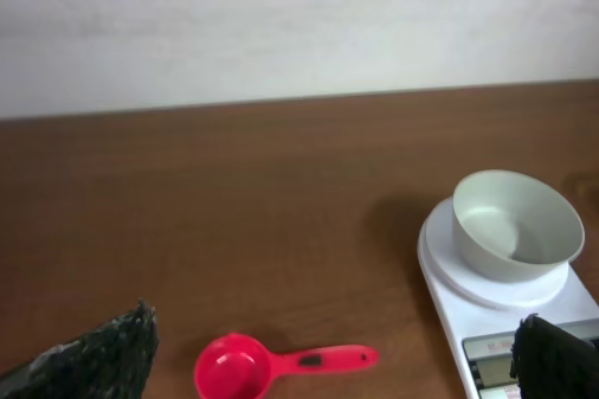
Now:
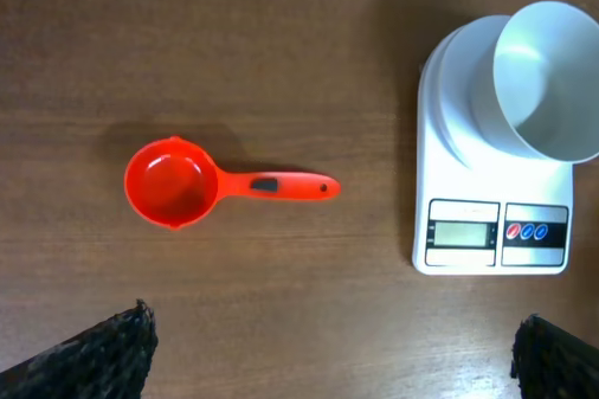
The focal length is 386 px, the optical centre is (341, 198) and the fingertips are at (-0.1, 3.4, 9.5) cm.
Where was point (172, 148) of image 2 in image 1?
[230, 344]
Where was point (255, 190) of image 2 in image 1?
[302, 366]
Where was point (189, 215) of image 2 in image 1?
[249, 398]
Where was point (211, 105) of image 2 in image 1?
[258, 312]
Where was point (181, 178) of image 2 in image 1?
[240, 373]
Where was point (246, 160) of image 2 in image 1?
[293, 347]
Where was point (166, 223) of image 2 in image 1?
out of view
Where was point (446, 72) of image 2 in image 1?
[433, 241]
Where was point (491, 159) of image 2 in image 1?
[501, 292]
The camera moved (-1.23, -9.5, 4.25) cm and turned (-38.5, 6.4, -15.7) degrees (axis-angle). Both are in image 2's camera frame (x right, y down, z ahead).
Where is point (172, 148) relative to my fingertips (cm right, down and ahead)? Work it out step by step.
Same point in image 1: (230, 344)
Lens distortion: small
With the camera's turn undone = (230, 344) rotated by (38.5, -6.4, 15.7) degrees = (179, 33)
Parallax in y = 33 - 148 = -115 px
Pixels from centre = 33 - 198 = -165 px
Depth = (focal length × move down - pixels from centre × move ahead) / parallax = (386 × (-9.5) - (-165) × 4.25) / (-115) = (-3667 - (-701.25)) / (-115) = -2965.75 / (-115) = 25.8 cm
Right of the camera = (x - centre x) × depth / focal length = (172 - 341) × 25.8 / 386 = -11.3 cm
Down from the camera = (y - centre y) × depth / focal length = (148 - 198) × 25.8 / 386 = -3.3 cm
Offset = (right, down, depth) - fingertips = (-11.3, -3.3, 25.8) - (-0.1, 3.4, 9.5) = (-11.2, -6.7, 16.3) cm
Between the fingers? no
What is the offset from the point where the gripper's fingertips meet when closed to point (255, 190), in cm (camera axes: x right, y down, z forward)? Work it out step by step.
Same point in image 1: (302, 366)
Lens distortion: small
With the camera's turn undone = (302, 366) rotated by (38.5, -6.4, 15.7) degrees = (252, 75)
Parallax in y = 75 - 190 = -115 px
Pixels from centre = 75 - 198 = -123 px
Depth = (focal length × move down - pixels from centre × move ahead) / parallax = (386 × (-9.5) - (-123) × 4.25) / (-115) = (-3667 - (-522.75)) / (-115) = -3144.25 / (-115) = 27.3 cm
Right of the camera = (x - centre x) × depth / focal length = (255 - 341) × 27.3 / 386 = -6.1 cm
Down from the camera = (y - centre y) × depth / focal length = (190 - 198) × 27.3 / 386 = -0.6 cm
Offset = (right, down, depth) - fingertips = (-6.1, -0.6, 27.3) - (-0.1, 3.4, 9.5) = (-6.0, -4.0, 17.8) cm
Between the fingers? no
